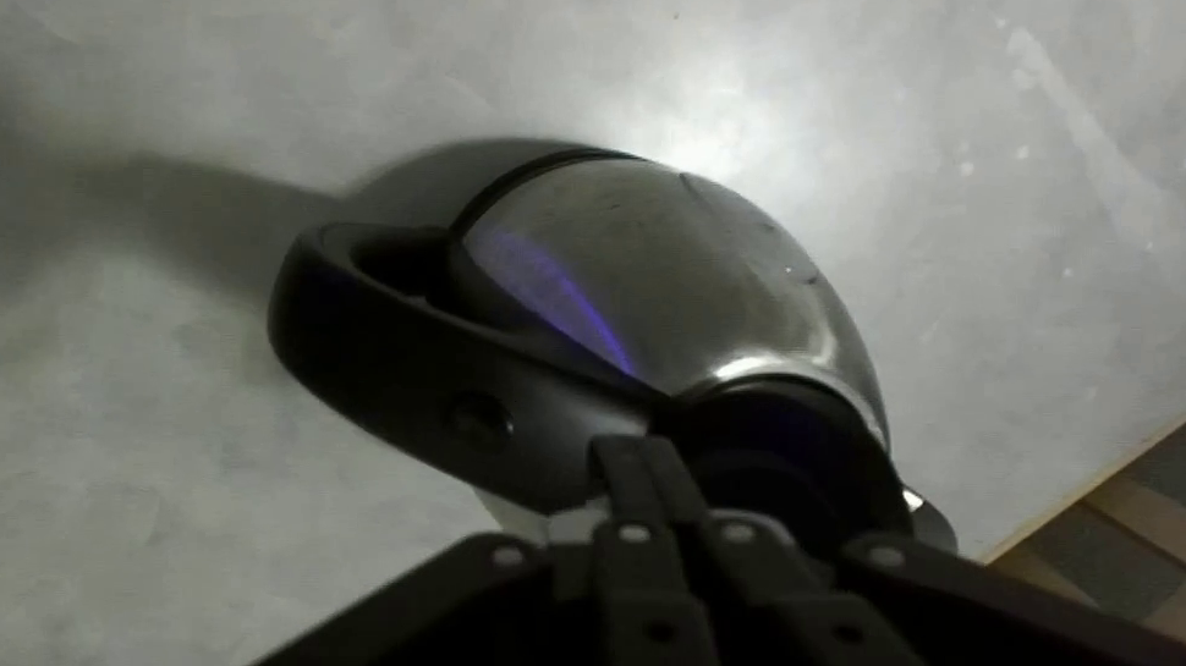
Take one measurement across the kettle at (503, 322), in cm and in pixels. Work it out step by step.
Actual size ≈ 16.7 cm
Endpoints: (271, 294), (872, 367)
Apparent size = sqrt((872 - 271)^2 + (367 - 294)^2) = 605 px
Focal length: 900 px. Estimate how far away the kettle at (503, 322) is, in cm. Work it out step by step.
Distance = focal length * actual size / apparent size = 900 * 16.7 / 605 = 24.8 cm
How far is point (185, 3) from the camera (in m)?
0.388
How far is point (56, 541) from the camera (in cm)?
47.1
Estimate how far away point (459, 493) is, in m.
0.477
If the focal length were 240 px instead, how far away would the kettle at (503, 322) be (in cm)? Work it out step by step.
Distance = focal length * actual size / apparent size = 240 * 16.7 / 605 = 6.6 cm
